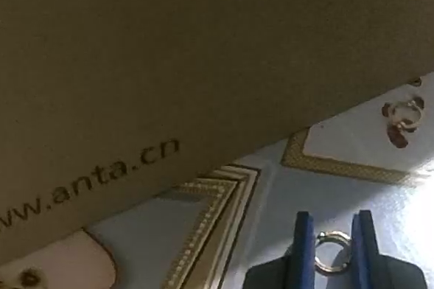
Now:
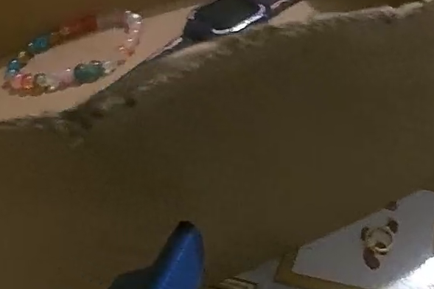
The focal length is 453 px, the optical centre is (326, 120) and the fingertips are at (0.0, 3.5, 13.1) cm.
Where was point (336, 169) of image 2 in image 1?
[353, 5]
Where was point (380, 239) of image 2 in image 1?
[406, 116]
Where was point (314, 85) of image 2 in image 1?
out of view
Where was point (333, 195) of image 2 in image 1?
[350, 46]
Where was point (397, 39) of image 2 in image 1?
out of view
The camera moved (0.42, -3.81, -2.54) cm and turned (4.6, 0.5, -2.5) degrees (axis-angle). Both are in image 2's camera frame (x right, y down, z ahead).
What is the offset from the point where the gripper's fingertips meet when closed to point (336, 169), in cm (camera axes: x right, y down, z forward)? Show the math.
Match in image 1: (353, 5)
Lens distortion: small
With the camera's turn undone = (353, 5) rotated by (-4.6, -0.5, 2.5) degrees = (353, 44)
Shift in y = 44 - 169 = -125 px
Pixels from centre = 44 - 120 = -76 px
Depth = (focal length · move down - pixels from centre · move ahead) / shift = (453 · (-3.81) - (-76) · (-2.54)) / (-125) = (-1725.93 - 193.04) / (-125) = -1918.97 / (-125) = 15.4 cm
Right of the camera = (x - centre x) · depth / focal length = (336 - 326) · 15.4 / 453 = 0.3 cm
Down from the camera = (y - centre y) · depth / focal length = (169 - 120) · 15.4 / 453 = 1.7 cm
From the fingertips = (right, down, depth) - fingertips = (0.3, 1.7, 15.4) - (0.0, 3.5, 13.1) = (0.3, -1.8, 2.3) cm
Would closing now pinch that exact spot? no
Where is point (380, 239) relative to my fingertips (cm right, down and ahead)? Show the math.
Match in image 1: (406, 116)
Lens distortion: small
With the camera's turn undone = (406, 116) rotated by (-4.6, -0.5, 2.5) degrees = (401, 156)
Shift in y = 156 - 239 = -83 px
Pixels from centre = 156 - 120 = 36 px
Depth = (focal length · move down - pixels from centre · move ahead) / shift = (453 · (-3.81) - 36 · (-2.54)) / (-83) = (-1725.93 - (-91.44)) / (-83) = -1634.49 / (-83) = 19.7 cm
Right of the camera ≈ 2.5 cm
Down from the camera ≈ 5.4 cm
From the fingertips = (right, down, depth) - fingertips = (2.5, 5.4, 19.7) - (0.0, 3.5, 13.1) = (2.5, 1.9, 6.6) cm
Would closing now pinch that exact spot? no
